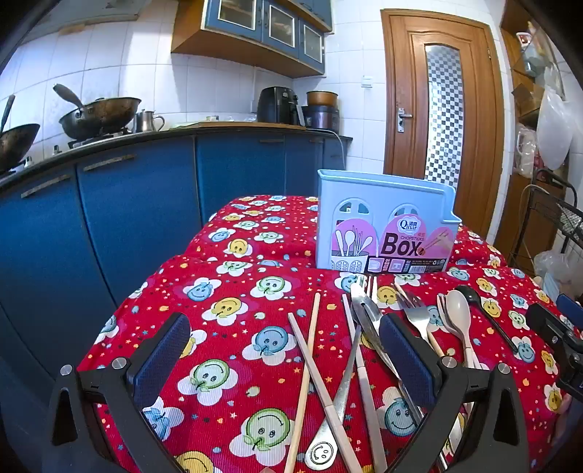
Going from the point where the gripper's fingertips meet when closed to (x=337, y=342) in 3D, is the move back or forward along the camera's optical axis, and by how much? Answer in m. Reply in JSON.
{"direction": "forward", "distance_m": 0.032}

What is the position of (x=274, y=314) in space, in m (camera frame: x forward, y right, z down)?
(0.192, -0.010, 0.057)

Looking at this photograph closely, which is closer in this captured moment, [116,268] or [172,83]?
[116,268]

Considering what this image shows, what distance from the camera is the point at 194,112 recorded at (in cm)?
99.7

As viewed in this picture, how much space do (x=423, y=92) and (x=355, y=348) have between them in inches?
65.31

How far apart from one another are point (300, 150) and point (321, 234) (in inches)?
37.33

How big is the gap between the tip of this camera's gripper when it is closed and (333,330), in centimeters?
6.7

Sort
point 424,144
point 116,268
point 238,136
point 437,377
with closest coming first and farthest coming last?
1. point 437,377
2. point 116,268
3. point 238,136
4. point 424,144

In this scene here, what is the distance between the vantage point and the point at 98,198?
0.42 metres

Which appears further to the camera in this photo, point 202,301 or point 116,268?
point 116,268

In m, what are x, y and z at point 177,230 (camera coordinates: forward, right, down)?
(0.664, -0.349, -0.061)

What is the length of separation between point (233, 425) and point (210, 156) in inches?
29.07

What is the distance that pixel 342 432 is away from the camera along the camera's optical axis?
0.09 meters

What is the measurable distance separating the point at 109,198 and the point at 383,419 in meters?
0.67

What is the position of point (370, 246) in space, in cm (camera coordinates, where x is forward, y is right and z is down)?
(23.8, 9.3, -0.3)

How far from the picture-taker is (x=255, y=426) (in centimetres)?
10.2

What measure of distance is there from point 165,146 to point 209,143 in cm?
16.3

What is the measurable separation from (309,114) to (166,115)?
0.92 meters

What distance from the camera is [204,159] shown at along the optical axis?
65.8cm

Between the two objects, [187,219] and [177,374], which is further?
[187,219]

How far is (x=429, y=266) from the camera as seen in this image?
0.25 m

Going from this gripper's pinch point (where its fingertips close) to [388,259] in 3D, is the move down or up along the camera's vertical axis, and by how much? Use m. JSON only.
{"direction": "up", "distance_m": 0.023}

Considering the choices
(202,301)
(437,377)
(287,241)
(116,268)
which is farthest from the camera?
(116,268)

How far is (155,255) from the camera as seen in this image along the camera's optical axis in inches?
24.31

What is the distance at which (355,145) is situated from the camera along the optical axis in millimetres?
1481

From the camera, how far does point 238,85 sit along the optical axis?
114.4cm

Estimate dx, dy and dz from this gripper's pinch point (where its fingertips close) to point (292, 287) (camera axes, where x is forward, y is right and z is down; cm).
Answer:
(9.7, 0.6, 0.4)
